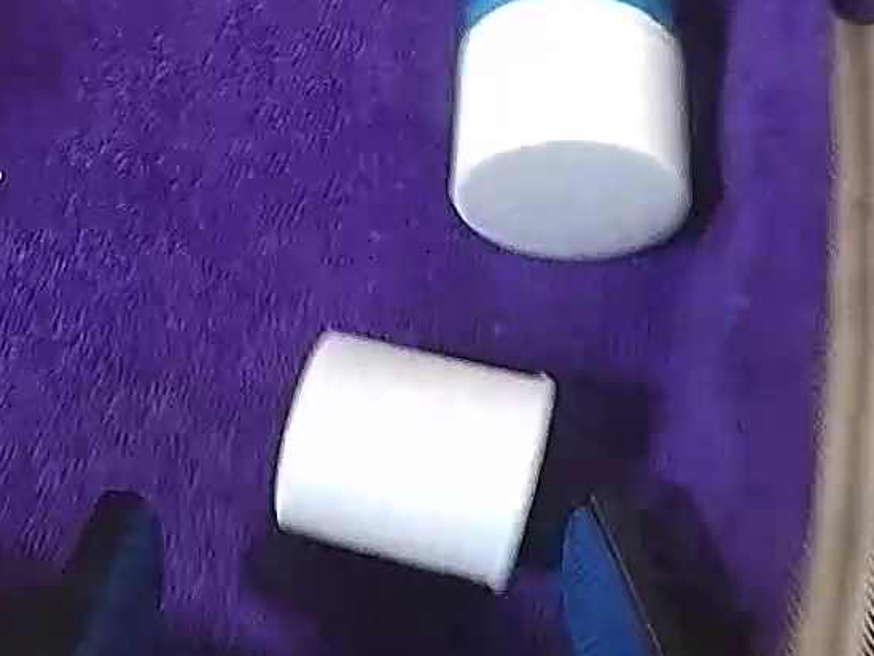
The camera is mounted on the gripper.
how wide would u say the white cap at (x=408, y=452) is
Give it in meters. 0.032
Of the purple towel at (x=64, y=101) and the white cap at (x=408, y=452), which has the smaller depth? white cap
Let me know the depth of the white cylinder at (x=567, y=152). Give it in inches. 5.3
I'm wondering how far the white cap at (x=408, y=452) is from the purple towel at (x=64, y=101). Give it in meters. 0.102
